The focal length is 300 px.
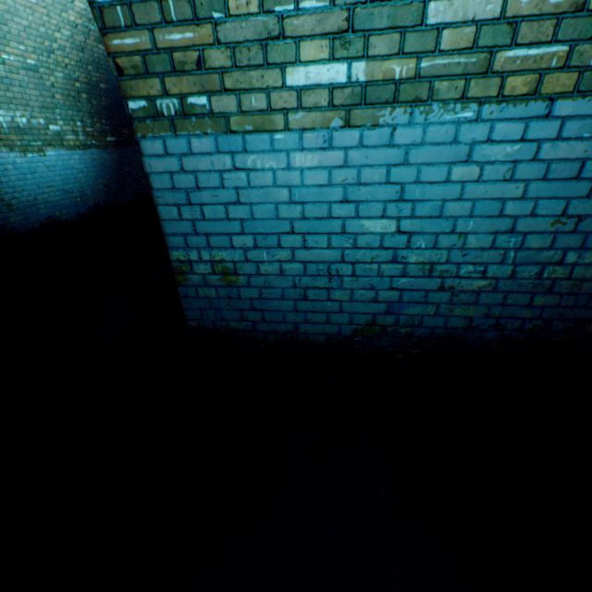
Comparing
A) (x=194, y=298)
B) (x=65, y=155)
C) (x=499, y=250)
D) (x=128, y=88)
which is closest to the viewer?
(x=128, y=88)

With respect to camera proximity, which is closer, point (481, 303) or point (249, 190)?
point (249, 190)

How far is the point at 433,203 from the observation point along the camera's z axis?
1.64m

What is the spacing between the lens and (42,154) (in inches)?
226

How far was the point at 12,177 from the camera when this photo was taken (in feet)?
17.1

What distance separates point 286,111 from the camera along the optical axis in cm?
151

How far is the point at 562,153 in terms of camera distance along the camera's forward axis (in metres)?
1.46

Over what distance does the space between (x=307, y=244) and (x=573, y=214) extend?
1.44 metres

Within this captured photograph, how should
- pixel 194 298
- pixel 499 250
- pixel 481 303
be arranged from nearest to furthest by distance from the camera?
pixel 499 250
pixel 481 303
pixel 194 298

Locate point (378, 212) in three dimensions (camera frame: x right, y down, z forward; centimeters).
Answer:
(48, -48, 170)

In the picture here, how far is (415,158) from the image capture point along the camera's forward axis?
5.07 ft

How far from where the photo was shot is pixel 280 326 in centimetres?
216

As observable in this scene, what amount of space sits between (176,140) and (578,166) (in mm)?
2093

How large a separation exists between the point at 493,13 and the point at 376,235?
1036mm

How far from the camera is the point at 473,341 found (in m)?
2.02

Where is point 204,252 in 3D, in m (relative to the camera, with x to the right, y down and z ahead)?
(-0.60, -0.29, 1.96)

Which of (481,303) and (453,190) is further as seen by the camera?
(481,303)

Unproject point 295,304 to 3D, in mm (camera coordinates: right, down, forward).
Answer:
(-3, 61, 2057)

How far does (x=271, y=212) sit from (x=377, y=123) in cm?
73

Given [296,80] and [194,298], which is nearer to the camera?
[296,80]

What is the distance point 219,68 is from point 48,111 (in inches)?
263

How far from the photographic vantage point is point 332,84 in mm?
1434

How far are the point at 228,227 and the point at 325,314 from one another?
871 millimetres
